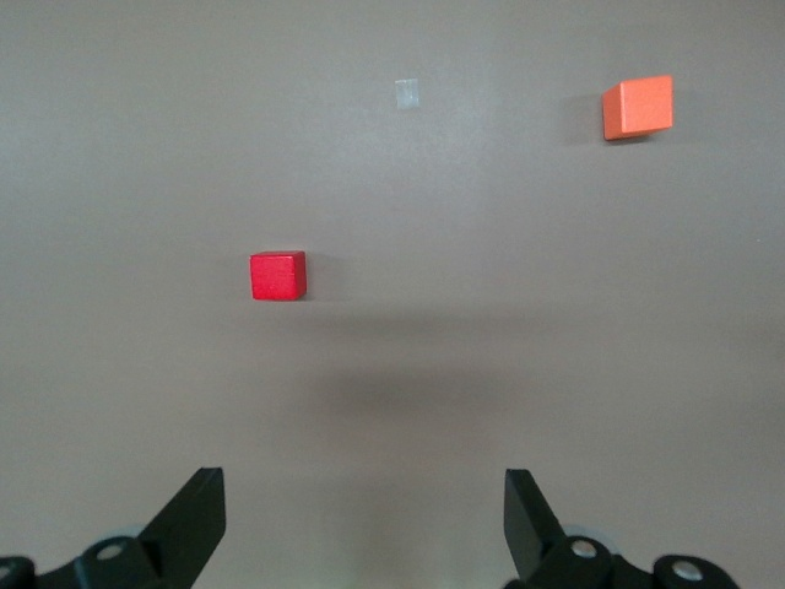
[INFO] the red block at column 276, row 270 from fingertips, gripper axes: Left 4.6 inches, up 2.5 inches, forward 13.7 inches
